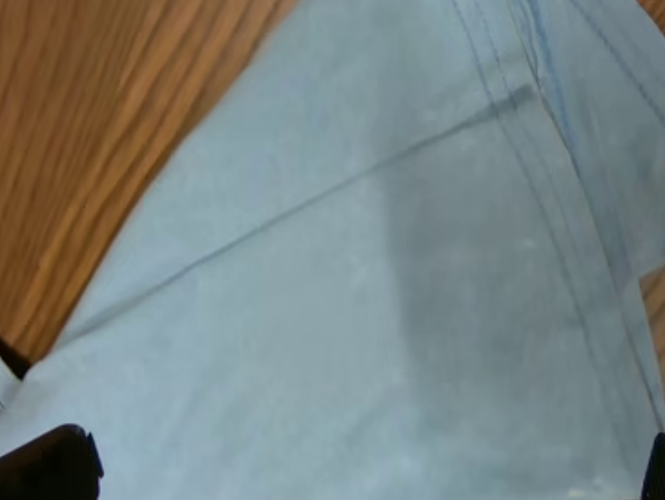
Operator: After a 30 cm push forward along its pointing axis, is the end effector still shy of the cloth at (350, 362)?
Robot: No
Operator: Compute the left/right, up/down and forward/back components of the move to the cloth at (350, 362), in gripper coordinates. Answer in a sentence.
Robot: The hand-frame displacement from the fingertips to the cloth at (350, 362) is 1.0 cm left, 7.6 cm down and 13.1 cm forward.
